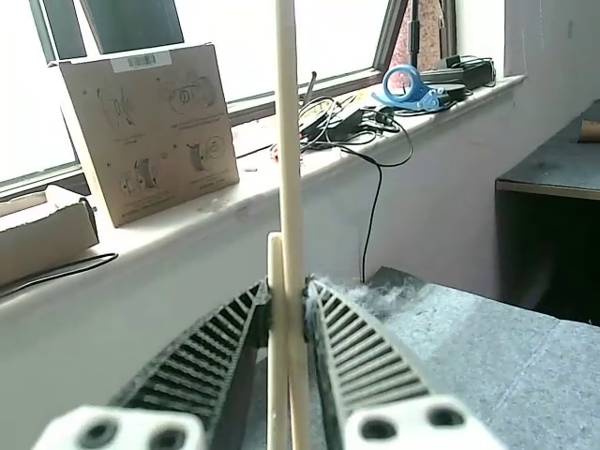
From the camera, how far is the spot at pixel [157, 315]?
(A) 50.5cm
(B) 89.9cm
A
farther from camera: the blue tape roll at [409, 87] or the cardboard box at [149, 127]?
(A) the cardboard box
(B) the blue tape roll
B
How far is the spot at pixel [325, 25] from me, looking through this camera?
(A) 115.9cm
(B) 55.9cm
A
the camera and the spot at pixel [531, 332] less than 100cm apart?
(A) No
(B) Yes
B
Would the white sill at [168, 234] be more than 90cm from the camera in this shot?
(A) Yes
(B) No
B
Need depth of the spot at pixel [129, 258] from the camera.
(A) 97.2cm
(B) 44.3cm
B
